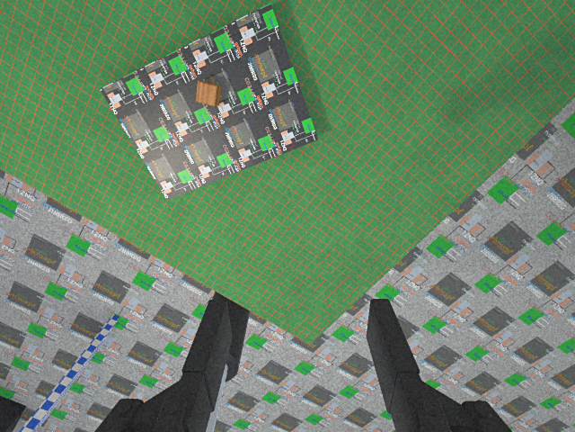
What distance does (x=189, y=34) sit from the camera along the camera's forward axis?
316 mm

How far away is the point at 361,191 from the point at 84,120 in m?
0.363

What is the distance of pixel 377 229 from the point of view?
40.8 cm

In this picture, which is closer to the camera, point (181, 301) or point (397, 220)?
point (397, 220)

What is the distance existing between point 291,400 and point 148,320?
0.992 meters

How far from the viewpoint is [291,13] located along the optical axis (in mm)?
306

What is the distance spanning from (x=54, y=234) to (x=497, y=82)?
5.513 feet

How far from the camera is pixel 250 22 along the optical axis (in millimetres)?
287

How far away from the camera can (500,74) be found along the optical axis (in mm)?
324

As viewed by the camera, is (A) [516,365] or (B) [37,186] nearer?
(B) [37,186]

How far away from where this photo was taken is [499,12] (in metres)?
0.301

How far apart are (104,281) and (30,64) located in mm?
1362

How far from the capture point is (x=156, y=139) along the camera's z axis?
33.7cm

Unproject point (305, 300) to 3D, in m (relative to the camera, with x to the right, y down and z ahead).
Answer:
(0.028, 0.136, 0.463)

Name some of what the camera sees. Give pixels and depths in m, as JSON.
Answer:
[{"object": "book", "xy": [226, 130], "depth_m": 0.331}, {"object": "block", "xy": [208, 94], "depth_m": 0.296}]

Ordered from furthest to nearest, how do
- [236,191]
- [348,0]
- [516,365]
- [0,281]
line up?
[516,365] → [0,281] → [236,191] → [348,0]

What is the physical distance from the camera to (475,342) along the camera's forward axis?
154.2cm

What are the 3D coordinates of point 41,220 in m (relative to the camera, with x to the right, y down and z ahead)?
(-1.118, 0.018, 1.304)
